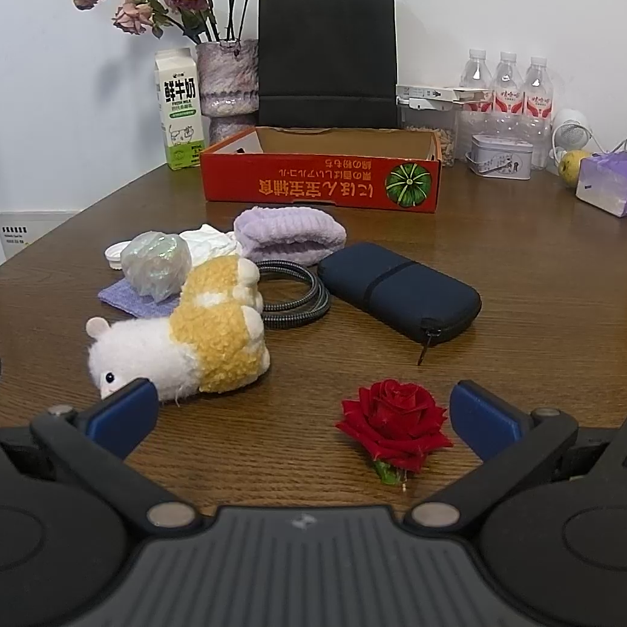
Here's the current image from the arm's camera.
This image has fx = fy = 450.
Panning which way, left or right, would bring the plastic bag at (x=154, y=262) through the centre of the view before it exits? left
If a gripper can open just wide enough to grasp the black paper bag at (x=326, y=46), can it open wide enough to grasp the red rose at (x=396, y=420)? yes
